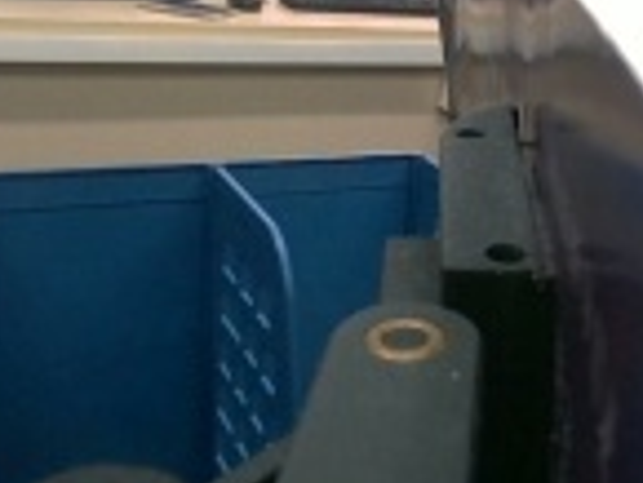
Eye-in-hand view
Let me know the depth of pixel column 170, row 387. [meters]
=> I'd estimate 0.37 m.
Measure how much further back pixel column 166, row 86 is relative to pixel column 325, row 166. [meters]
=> Approximately 1.18 m.
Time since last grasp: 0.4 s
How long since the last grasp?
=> It has been 0.4 s since the last grasp.
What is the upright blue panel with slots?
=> It looks like a divider inside a bin.
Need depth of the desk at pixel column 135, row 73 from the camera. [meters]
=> 1.52 m, roughly.
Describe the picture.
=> A blurry close-up shows dark grey gripper parts in front of a blue divided bin, with a pale tabletop behind.
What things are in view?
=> Blue bin with a divider, dark grey gripper parts, pale tabletop.
